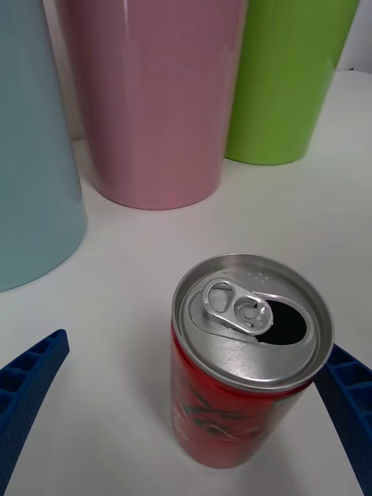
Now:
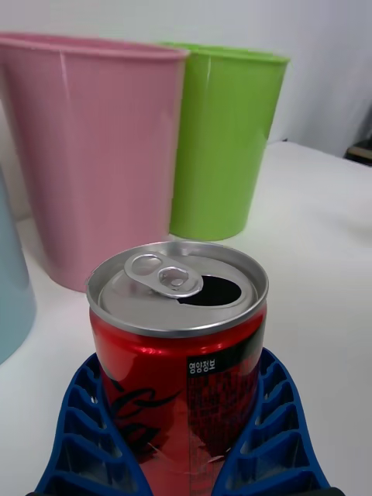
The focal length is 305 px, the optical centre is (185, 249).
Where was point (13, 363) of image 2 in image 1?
[66, 267]
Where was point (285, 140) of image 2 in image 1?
[352, 69]
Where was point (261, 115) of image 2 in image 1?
[344, 1]
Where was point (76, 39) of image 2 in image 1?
out of view
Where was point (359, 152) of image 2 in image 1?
out of view
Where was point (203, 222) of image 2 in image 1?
[260, 145]
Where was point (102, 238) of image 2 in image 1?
[155, 144]
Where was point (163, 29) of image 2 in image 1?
out of view
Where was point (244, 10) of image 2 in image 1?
out of view
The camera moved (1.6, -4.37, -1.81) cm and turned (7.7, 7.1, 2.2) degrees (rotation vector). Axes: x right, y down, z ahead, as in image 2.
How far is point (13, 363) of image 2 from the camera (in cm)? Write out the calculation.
Match in image 1: (66, 267)
Lens distortion: small
Corrected for the turn = (66, 267) rotated by (-7.7, -7.1, -2.2) degrees = (19, 317)
Shift in y = 317 − 363 = -46 px
Pixels from centre = 317 − 249 = 68 px
Depth = (focal length × move down − pixels from centre × move ahead) / shift = (305 × (-4.37) − 68 × (-1.81)) / (-46) = (-1332.85 − (-123.08)) / (-46) = -1209.77 / (-46) = 26.3 cm
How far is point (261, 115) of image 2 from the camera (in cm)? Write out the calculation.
Match in image 1: (344, 1)
Lens distortion: small
Corrected for the turn = (344, 1) rotated by (-7.7, -7.1, -2.2) degrees = (280, 68)
Shift in y = 68 − 115 = -47 px
Pixels from centre = 68 − 249 = -181 px
Depth = (focal length × move down − pixels from centre × move ahead) / shift = (305 × (-4.37) − (-181) × (-1.81)) / (-47) = (-1332.85 − 327.61) / (-47) = -1660.46 / (-47) = 35.3 cm
